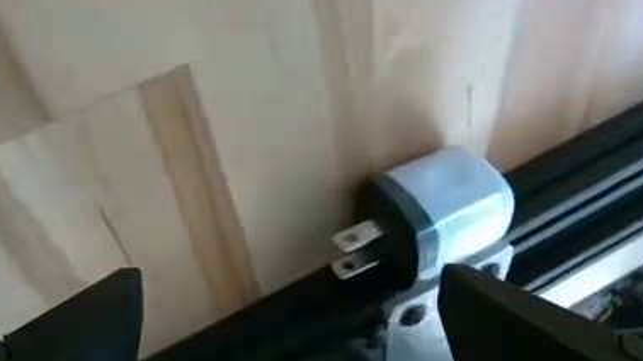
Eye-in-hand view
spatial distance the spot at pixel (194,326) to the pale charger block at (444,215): 8.5 cm
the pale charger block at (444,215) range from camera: 15.5 cm
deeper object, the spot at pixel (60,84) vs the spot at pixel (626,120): The spot at pixel (626,120)
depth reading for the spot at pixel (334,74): 13.5 cm
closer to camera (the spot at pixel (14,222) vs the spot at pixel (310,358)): The spot at pixel (14,222)
